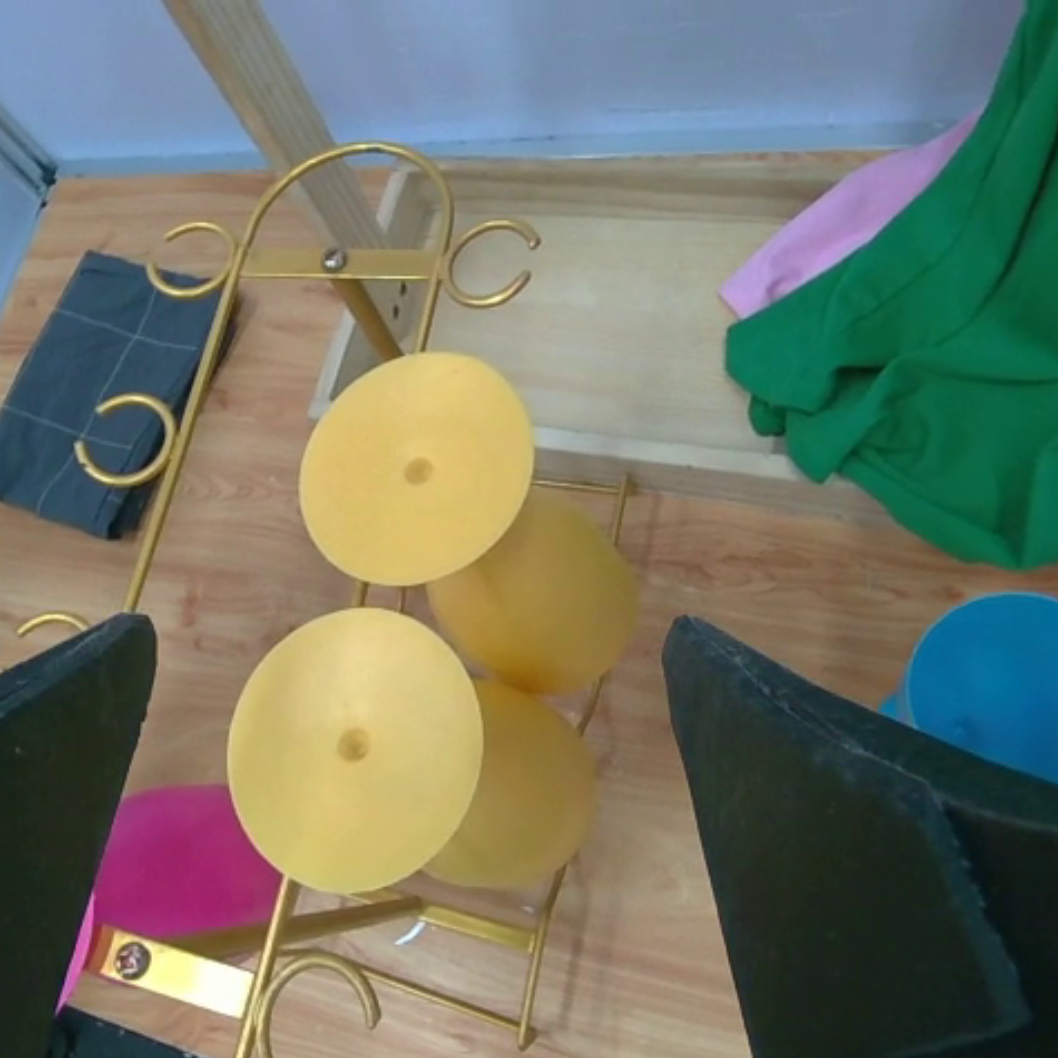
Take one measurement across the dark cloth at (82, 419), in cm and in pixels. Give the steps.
Real span ~ 23.6 cm
Endpoints: (45, 518), (140, 266)
Apparent span = sqrt((140 - 45)**2 + (518 - 266)**2) = 269 px
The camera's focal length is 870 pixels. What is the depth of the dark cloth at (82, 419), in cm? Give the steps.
Distance = focal length * real span / apparent span = 870 * 23.6 / 269 = 76.3 cm
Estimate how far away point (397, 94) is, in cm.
73.8
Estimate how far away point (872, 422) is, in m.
0.47
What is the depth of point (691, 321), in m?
0.62
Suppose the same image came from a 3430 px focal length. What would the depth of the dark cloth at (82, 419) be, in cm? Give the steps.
Distance = focal length * real span / apparent span = 3430 * 23.6 / 269 = 300.9 cm
